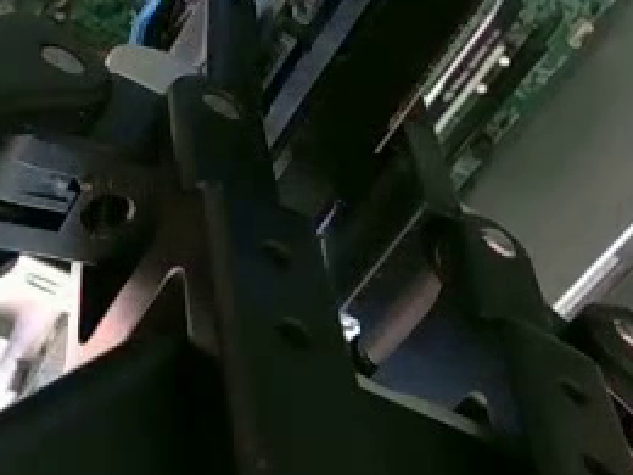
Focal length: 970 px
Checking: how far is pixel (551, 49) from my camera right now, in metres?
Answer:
0.465 m
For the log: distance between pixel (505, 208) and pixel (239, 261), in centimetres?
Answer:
39.4 cm
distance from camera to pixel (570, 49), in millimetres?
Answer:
466 mm
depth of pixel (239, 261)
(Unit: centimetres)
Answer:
8.9 cm
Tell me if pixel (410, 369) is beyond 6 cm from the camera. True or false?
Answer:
True
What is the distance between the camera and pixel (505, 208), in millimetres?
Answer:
470 mm
